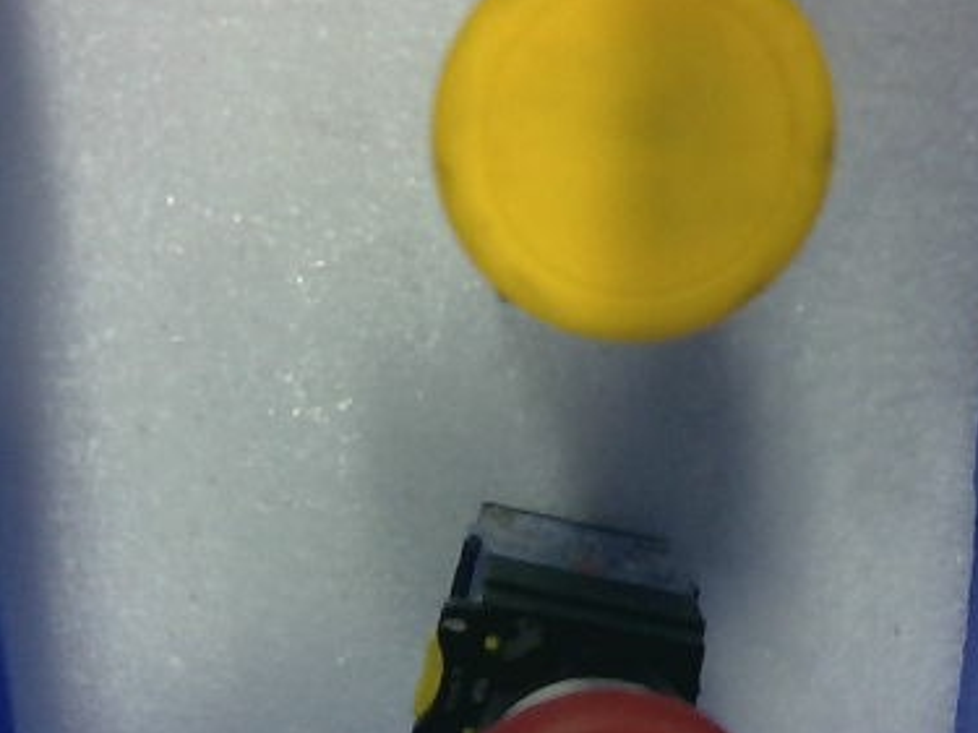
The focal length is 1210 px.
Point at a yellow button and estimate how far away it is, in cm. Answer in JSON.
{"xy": [635, 105], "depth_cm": 11.2}
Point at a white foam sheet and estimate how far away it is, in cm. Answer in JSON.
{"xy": [246, 382], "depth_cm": 19.2}
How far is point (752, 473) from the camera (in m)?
0.20
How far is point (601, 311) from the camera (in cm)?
11.8
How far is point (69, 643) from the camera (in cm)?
19.3
